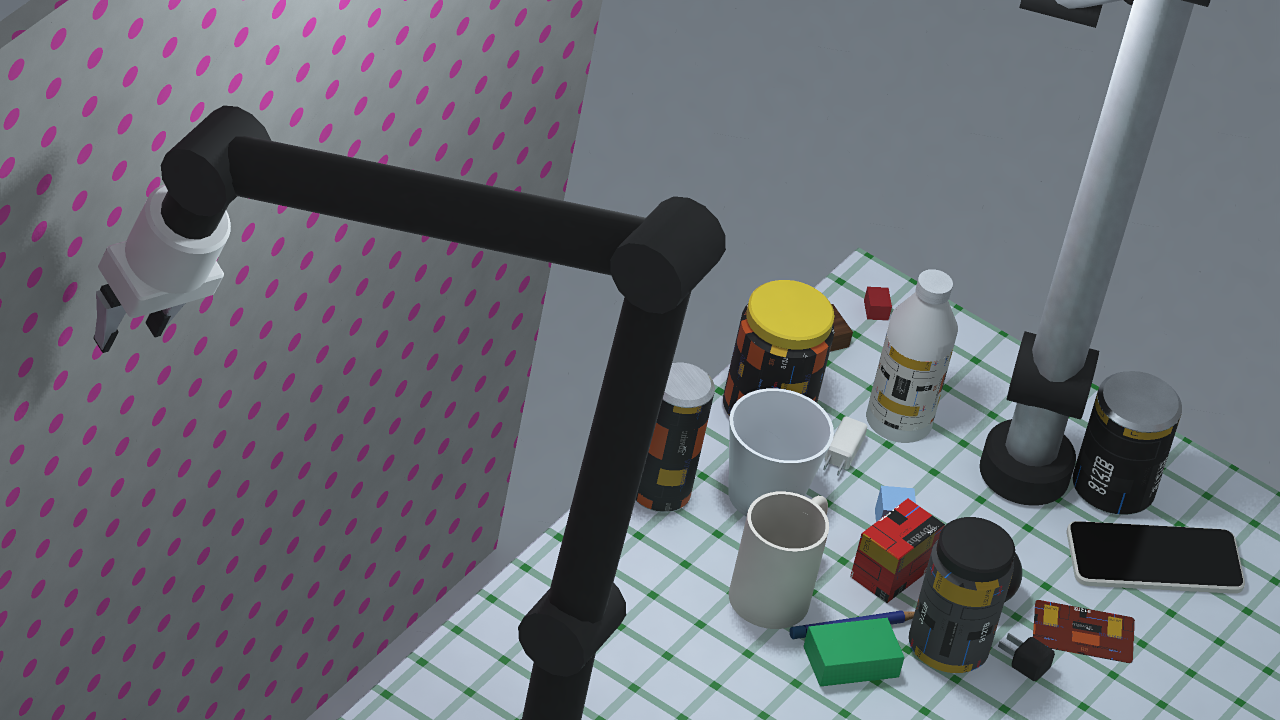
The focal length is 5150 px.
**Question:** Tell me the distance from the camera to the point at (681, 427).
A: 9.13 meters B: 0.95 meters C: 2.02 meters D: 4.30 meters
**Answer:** D: 4.30 meters

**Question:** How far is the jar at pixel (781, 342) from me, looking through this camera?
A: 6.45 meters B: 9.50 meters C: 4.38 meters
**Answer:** C: 4.38 meters

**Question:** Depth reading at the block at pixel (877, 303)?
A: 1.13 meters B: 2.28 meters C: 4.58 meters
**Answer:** C: 4.58 meters

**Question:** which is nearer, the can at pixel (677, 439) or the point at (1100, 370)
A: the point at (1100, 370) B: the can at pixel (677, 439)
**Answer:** B: the can at pixel (677, 439)

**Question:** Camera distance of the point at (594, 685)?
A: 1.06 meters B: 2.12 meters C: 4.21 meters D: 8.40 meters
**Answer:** C: 4.21 meters

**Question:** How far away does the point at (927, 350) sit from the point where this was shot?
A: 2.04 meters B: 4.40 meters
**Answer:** B: 4.40 meters

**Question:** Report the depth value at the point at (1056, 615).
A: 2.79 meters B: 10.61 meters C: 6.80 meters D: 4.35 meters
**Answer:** D: 4.35 meters

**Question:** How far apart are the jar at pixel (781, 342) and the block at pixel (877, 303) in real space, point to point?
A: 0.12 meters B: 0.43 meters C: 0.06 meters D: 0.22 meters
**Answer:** D: 0.22 meters

